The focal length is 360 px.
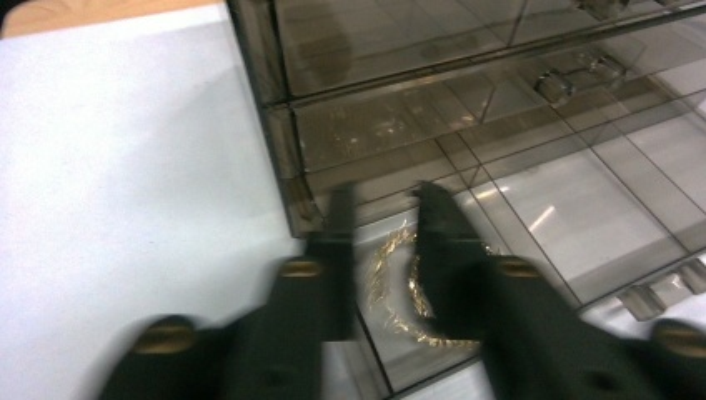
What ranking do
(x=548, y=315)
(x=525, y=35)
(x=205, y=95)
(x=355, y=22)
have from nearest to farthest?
1. (x=548, y=315)
2. (x=355, y=22)
3. (x=525, y=35)
4. (x=205, y=95)

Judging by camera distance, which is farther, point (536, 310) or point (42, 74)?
point (42, 74)

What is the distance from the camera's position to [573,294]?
146 mm

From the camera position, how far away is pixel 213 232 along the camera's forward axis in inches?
6.30

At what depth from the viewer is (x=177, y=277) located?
0.487 feet

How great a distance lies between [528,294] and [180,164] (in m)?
0.169

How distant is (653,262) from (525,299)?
0.133 m

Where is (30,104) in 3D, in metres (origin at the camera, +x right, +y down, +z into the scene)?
(-0.183, -0.055, 0.204)

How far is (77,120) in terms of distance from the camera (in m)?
0.197

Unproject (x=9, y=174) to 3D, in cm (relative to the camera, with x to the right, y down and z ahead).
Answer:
(-17.0, -1.3, 17.7)

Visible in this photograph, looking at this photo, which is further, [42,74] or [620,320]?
[42,74]

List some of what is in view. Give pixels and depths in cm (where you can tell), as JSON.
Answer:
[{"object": "gold chain", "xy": [392, 289]}, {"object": "pulled-out drawer", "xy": [583, 217], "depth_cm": 16.5}]

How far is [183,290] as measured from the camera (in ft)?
0.478

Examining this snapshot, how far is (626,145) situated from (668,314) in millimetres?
90

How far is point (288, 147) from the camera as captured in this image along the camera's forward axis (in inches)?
4.47

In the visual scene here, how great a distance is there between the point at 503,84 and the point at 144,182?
0.543 feet

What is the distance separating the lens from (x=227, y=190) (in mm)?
172

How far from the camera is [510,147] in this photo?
0.591 feet
